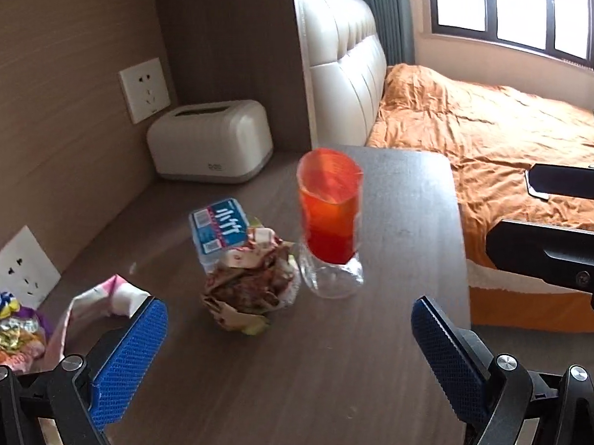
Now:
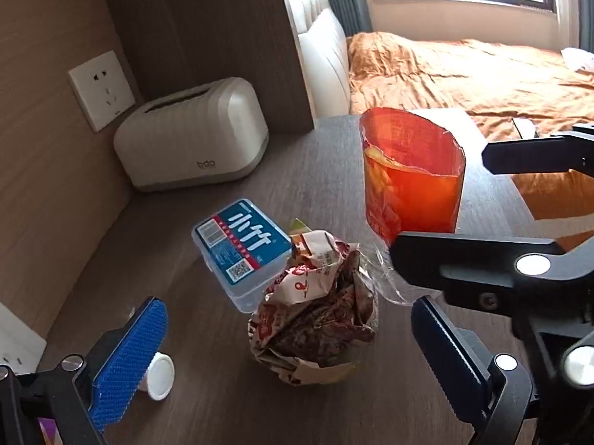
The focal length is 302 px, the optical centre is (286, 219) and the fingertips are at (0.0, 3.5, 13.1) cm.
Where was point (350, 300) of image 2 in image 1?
[268, 275]
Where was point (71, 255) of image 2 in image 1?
[96, 215]
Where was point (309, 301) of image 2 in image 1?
[241, 269]
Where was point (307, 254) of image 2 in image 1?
[252, 241]
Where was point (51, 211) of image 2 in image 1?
[88, 179]
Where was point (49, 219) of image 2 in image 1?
[85, 184]
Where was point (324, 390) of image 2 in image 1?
[246, 339]
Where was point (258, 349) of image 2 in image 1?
[205, 295]
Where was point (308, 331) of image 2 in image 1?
[234, 287]
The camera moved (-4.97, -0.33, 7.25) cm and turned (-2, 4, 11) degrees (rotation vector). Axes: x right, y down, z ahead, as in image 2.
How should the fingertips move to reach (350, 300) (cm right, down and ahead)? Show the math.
In image 1: (268, 275)
Lens distortion: small
Without the rotation = (268, 275) rotated by (2, -4, -11) degrees = (257, 269)
Disparity in x = 257 - 350 = -93 px
Pixels from centre = 257 - 286 = -29 px
Depth = (focal length × move right - pixels from centre × move ahead) / disparity = (302 × (-4.97) - (-29) × 7.25) / (-93) = (-1500.94 - (-210.25)) / (-93) = -1290.69 / (-93) = 13.9 cm
Right of the camera ≈ 3.1 cm
Down from the camera ≈ 3.9 cm
From the fingertips = (right, down, depth) - fingertips = (3.1, 3.9, 13.9) - (0.0, 3.5, 13.1) = (3.1, 0.4, 0.8) cm
Between the fingers? maybe
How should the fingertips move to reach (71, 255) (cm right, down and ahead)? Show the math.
In image 1: (96, 215)
Lens distortion: too large to triangulate
Depth ≈ 25.5 cm
Right of the camera ≈ -22.4 cm
Down from the camera ≈ 3.8 cm
From the fingertips = (right, down, depth) - fingertips = (-22.4, 3.8, 25.5) - (0.0, 3.5, 13.1) = (-22.4, 0.3, 12.4) cm
Between the fingers? no
